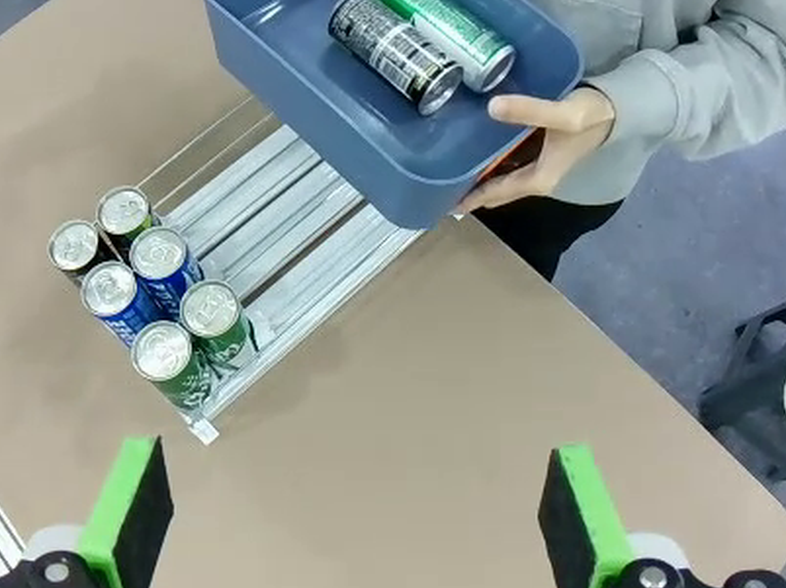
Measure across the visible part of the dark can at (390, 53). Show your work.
Actual size ≈ 4.9 cm
Opposite edges: (375, 71), (414, 27)
Size in the image = √((414 − 375)² + (71 − 27)²) = 59 px
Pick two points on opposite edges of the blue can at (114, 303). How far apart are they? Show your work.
Actual size ≈ 4.7 cm
Opposite edges: (98, 318), (138, 283)
Size in the image = √((138 − 98)² + (318 − 283)²) = 53 px
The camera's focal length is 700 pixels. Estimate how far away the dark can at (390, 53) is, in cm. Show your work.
Distance = focal length × actual size / size in the image = 700 × 4.9 / 59 = 58.1 cm
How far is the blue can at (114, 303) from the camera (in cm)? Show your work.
Distance = focal length × actual size / size in the image = 700 × 4.7 / 53 = 62.1 cm
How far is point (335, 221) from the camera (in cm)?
76.7
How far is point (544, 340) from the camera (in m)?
0.710
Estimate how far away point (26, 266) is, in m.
0.764
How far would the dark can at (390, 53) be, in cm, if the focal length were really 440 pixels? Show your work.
Distance = focal length × actual size / size in the image = 440 × 4.9 / 59 = 36.5 cm
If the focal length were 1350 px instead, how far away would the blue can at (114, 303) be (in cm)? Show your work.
Distance = focal length × actual size / size in the image = 1350 × 4.7 / 53 = 119.7 cm
